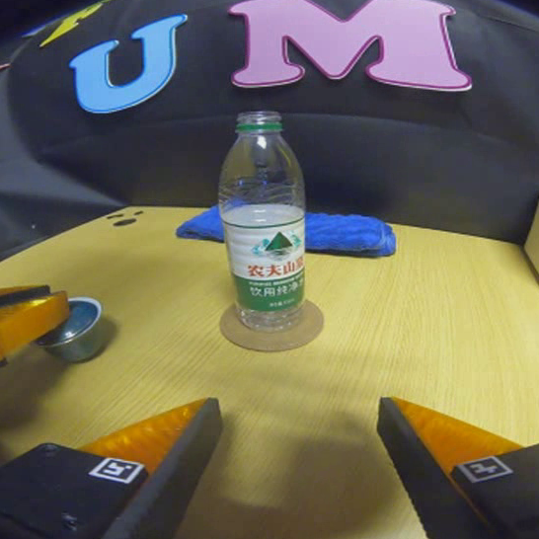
Measured across, the bottle comes to 59 millimeters.
Looking at the bottle and the round brown coaster, the one further back is the round brown coaster.
